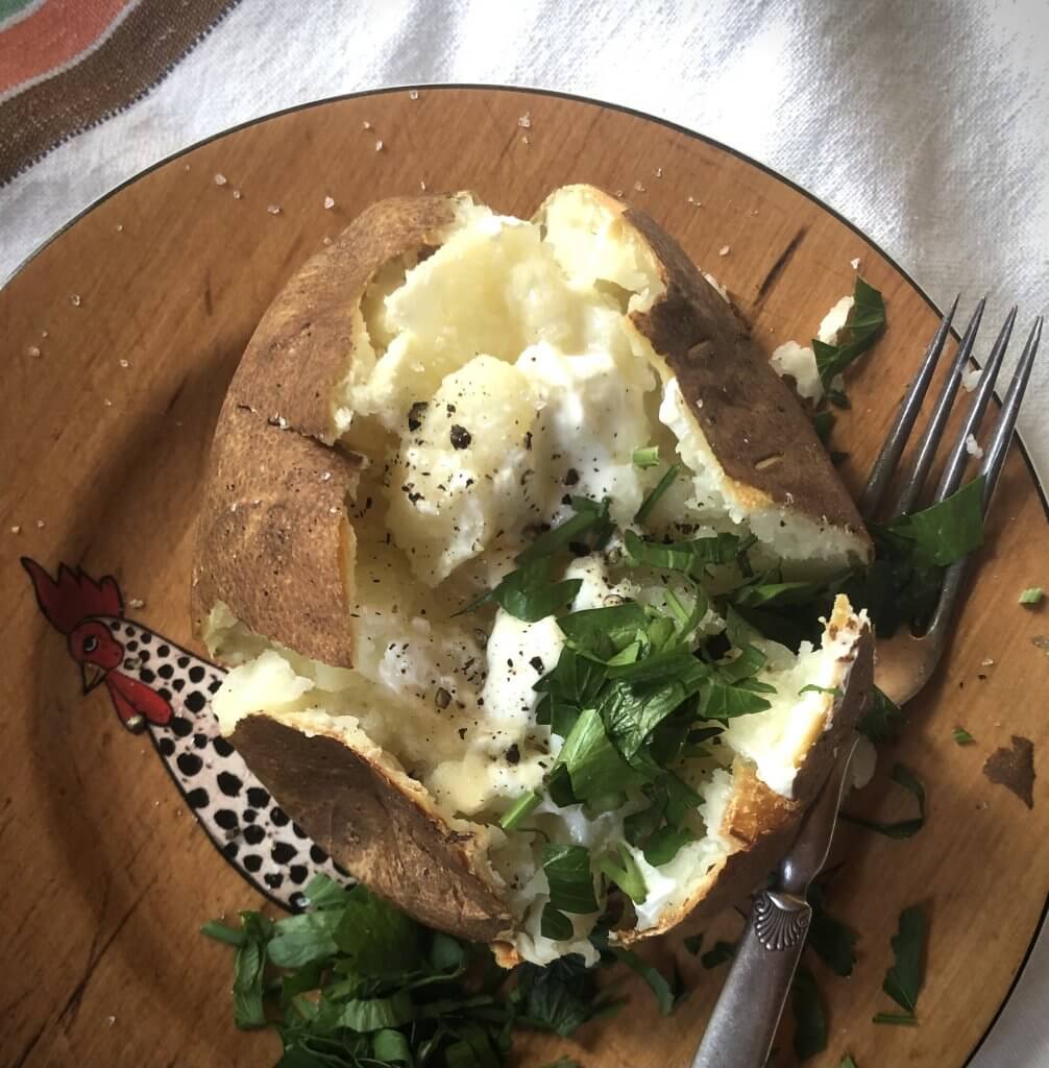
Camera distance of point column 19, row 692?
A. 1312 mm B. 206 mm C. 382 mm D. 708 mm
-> C
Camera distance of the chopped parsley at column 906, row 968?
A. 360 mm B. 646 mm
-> A
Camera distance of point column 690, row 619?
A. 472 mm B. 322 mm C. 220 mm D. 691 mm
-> B
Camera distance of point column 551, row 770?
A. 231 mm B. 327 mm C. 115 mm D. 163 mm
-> B
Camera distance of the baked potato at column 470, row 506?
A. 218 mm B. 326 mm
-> B
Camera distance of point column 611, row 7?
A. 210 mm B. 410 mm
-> B
